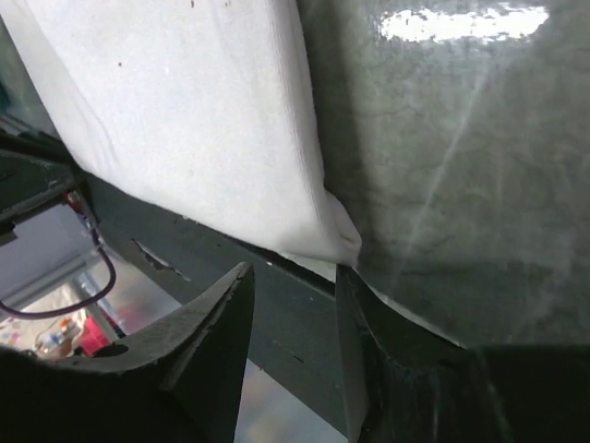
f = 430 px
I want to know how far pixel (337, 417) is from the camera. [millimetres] 243 millimetres
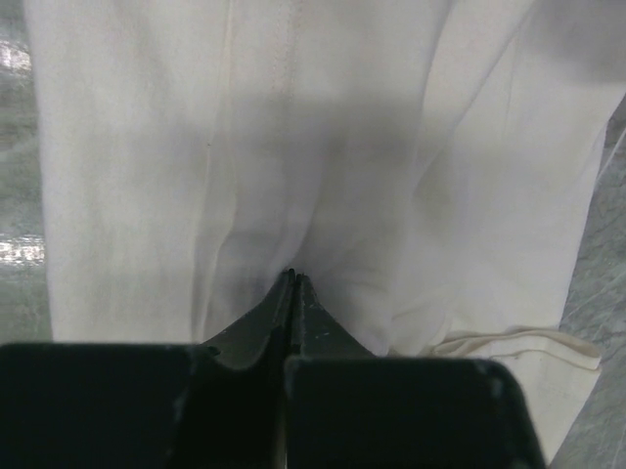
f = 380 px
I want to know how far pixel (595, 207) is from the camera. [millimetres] 207 millimetres
